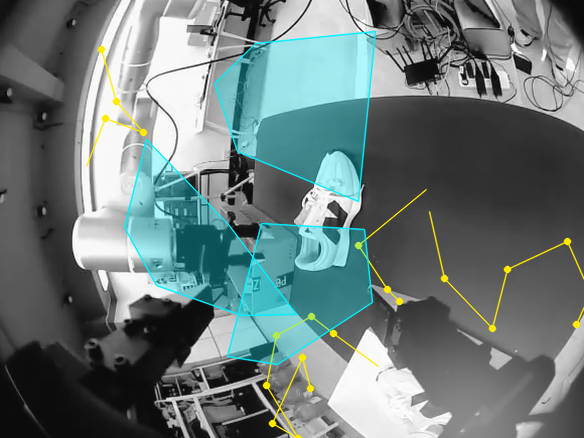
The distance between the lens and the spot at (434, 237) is 0.32 m.
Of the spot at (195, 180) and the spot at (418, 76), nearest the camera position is the spot at (418, 76).
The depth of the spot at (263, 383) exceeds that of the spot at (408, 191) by 1.79 m.
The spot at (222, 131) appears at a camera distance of 3.03 m.
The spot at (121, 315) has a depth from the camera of 2.42 m.
